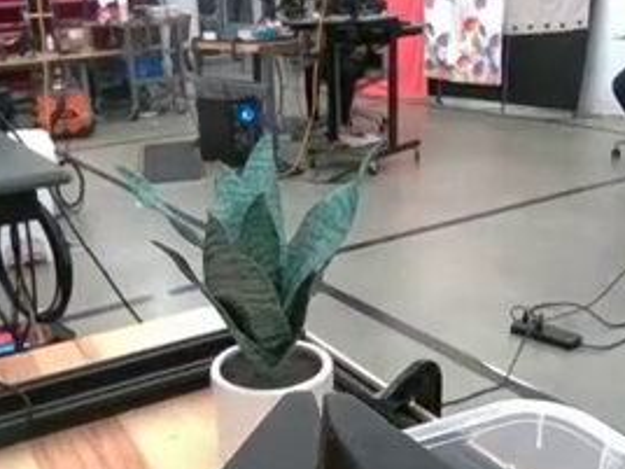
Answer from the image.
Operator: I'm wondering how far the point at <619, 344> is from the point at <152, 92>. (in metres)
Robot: 4.11 m
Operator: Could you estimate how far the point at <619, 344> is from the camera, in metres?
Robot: 2.81 m
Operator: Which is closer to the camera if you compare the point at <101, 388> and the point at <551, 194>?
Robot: the point at <101, 388>
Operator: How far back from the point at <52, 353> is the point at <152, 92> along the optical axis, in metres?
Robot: 5.08 m
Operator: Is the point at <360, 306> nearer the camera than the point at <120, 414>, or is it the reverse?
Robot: the point at <120, 414>
